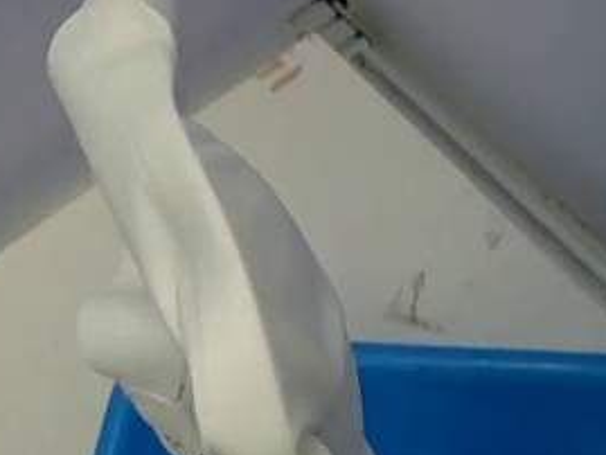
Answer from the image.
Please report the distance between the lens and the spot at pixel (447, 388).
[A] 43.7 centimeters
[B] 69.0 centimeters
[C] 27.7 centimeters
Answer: A
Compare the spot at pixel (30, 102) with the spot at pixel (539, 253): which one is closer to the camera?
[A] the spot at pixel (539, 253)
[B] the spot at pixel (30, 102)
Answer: A
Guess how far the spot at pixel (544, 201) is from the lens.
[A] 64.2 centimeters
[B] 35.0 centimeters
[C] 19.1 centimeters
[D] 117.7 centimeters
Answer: A
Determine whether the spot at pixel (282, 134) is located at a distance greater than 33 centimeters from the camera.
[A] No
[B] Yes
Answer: B
